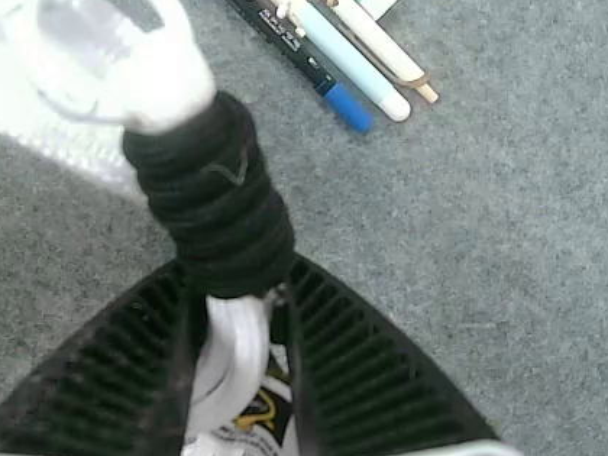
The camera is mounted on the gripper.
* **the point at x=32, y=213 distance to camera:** 275 mm
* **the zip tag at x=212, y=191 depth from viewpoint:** 102 mm
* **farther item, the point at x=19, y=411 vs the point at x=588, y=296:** The point at x=588, y=296
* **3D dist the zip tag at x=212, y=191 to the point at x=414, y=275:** 226 mm
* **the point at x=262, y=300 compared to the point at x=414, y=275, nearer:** The point at x=262, y=300
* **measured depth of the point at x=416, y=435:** 91 mm
